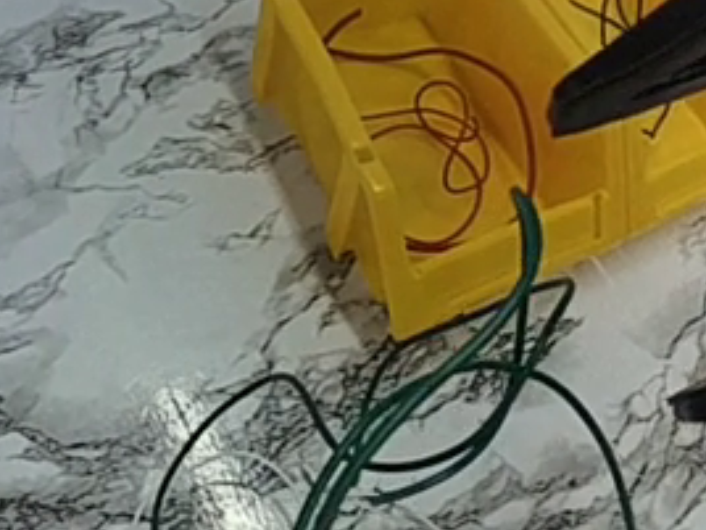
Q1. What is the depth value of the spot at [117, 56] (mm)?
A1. 429

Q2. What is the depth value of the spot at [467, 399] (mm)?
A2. 376

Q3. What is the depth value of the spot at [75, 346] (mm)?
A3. 357

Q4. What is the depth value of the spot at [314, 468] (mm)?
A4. 352

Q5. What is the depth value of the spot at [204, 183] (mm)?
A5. 403

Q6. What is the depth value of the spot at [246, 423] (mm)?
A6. 356

